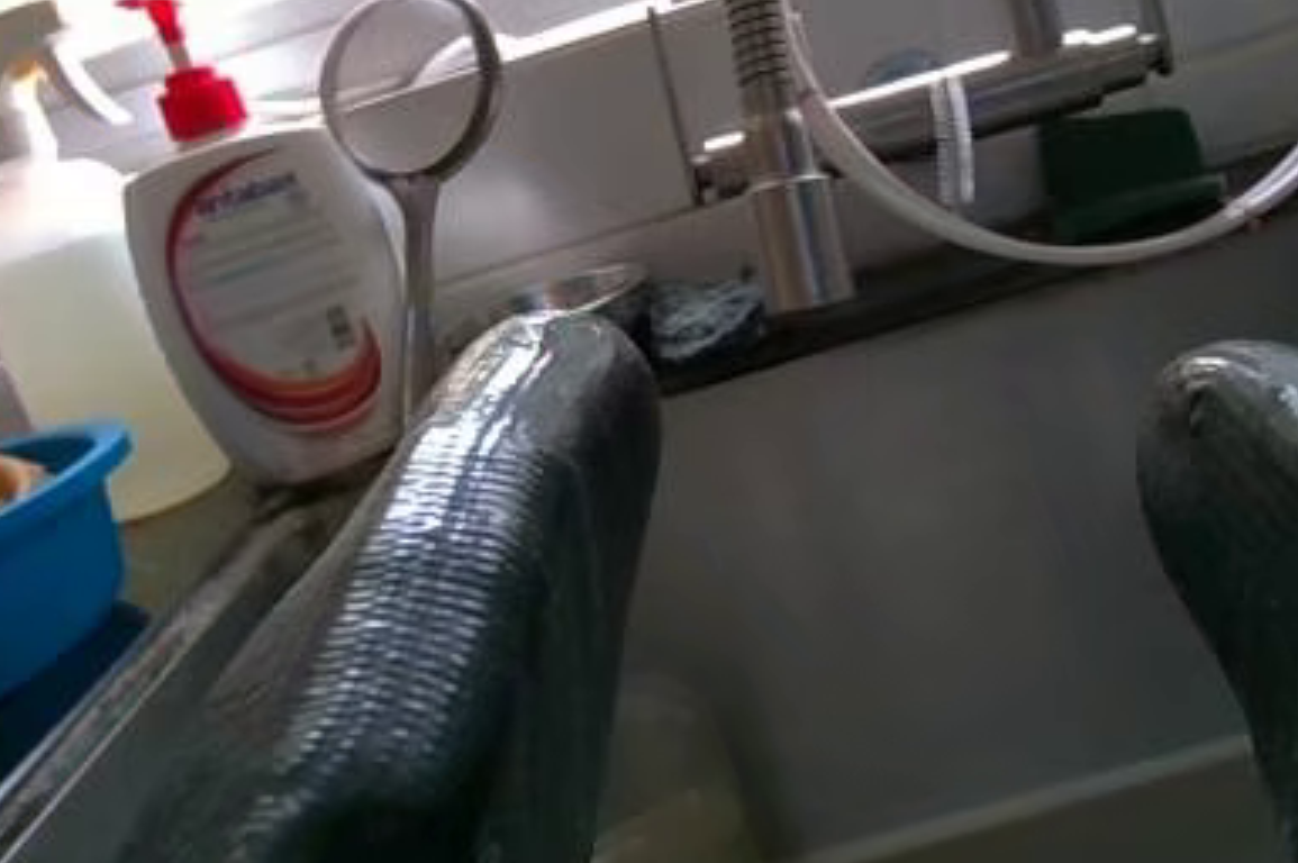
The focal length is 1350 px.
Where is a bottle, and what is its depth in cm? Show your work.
Pixel: (261, 251)
Edge pixels: (200, 67), (334, 470)
Span in the image = √((334 − 200)² + (470 − 67)²) = 425 px
Real span ≈ 16.0 cm
Distance from the camera = focal length × real span ÷ span in the image = 1350 × 16.0 ÷ 425 = 50.8 cm
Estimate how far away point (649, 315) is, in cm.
53.4
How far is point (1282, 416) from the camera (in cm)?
8.3
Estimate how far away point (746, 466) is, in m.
0.53
